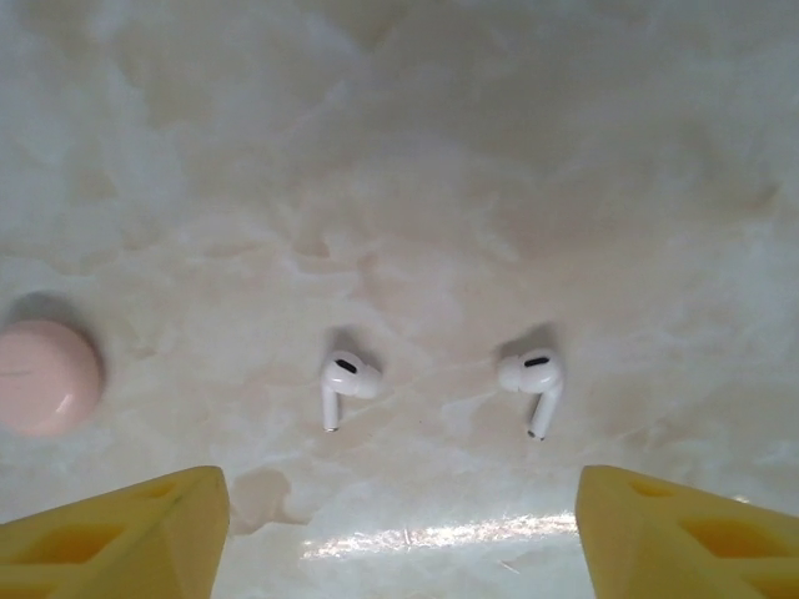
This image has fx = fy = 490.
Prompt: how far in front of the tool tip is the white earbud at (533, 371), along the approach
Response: Around 70mm.

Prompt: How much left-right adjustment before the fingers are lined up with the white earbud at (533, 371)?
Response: Right 45mm.

